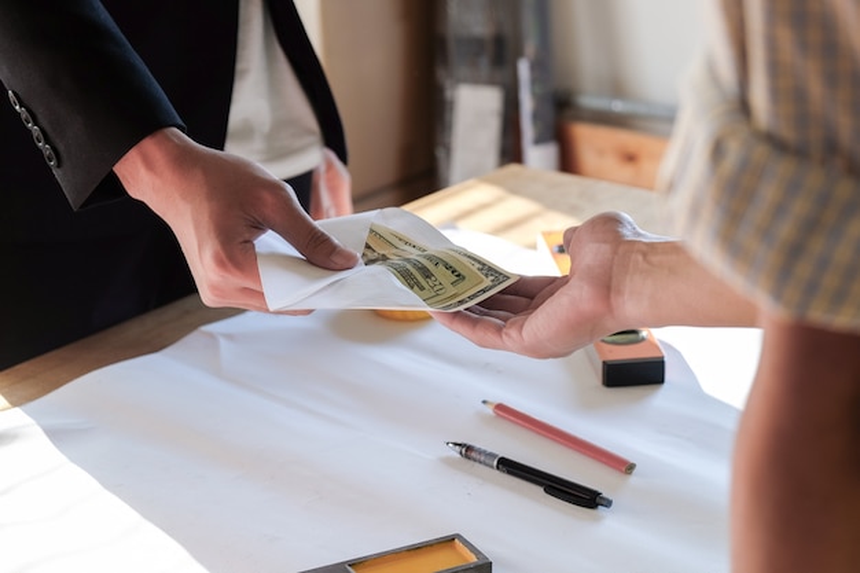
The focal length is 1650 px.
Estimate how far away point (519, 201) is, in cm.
177.3
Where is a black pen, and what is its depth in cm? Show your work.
Pixel: (535, 477)
Opposite edges: (445, 443), (610, 506)
Span in pixels = sqrt((610 - 445)**2 + (506 - 443)**2) = 177 px
Actual span ~ 13.2 cm
Depth = focal length * actual span / span in pixels = 1650 * 13.2 / 177 = 123.1 cm
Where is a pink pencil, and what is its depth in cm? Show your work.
Pixel: (561, 437)
Opposite edges: (481, 400), (634, 469)
Span in pixels = sqrt((634 - 481)**2 + (469 - 400)**2) = 168 px
Actual span ~ 13.1 cm
Depth = focal length * actual span / span in pixels = 1650 * 13.1 / 168 = 128.7 cm
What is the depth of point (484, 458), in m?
1.265
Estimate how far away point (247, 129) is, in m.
1.617
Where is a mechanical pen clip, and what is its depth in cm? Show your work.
Pixel: (579, 498)
Opposite edges: (544, 489), (612, 504)
Span in pixels = sqrt((612 - 544)**2 + (504 - 489)**2) = 70 px
Actual span ~ 5.1 cm
Depth = focal length * actual span / span in pixels = 1650 * 5.1 / 70 = 120.2 cm
